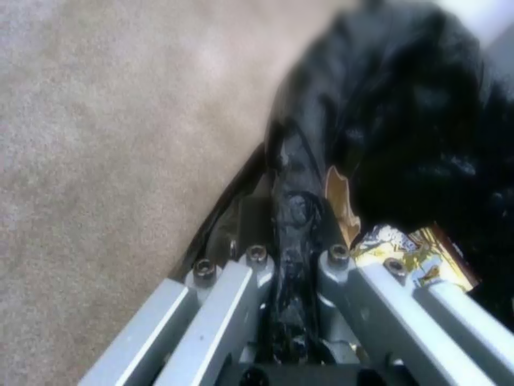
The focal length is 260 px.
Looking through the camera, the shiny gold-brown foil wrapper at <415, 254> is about 20.8 cm away.
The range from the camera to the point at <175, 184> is 37.3 cm.
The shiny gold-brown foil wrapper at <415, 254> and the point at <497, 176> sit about 6.7 cm from each other.
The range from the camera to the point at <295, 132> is 11.3 cm.
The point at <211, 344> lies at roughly 6.1 cm from the camera.
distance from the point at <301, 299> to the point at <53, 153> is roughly 34.8 cm
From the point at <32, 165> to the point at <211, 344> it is 34.4 cm.
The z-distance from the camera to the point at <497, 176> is 18.3 cm.
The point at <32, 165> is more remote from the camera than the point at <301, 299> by 20.9 cm.
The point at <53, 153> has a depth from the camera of 31.0 cm.
